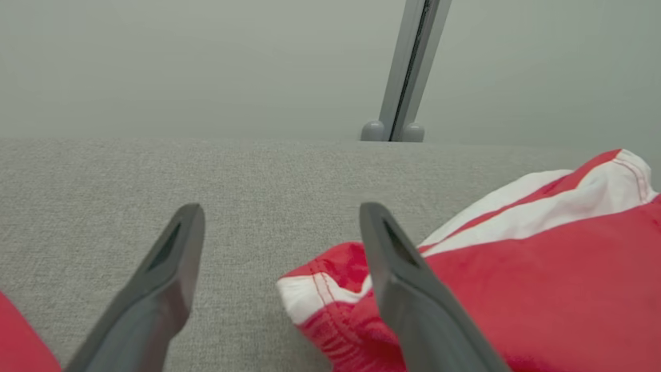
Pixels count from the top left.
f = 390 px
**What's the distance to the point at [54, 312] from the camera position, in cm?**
Roughly 17.0 cm.

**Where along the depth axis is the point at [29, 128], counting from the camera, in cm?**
Roughly 60.6 cm.

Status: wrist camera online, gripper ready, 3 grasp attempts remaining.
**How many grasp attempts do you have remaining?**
3 grasp attempts

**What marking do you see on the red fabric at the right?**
It has white stripes running along it.

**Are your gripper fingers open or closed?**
Open

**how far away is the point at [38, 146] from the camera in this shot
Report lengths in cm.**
Roughly 31.1 cm.

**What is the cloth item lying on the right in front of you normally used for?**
It looks like a piece of clothing, which is normally worn on the body.

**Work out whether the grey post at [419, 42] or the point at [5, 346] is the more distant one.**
The grey post at [419, 42].

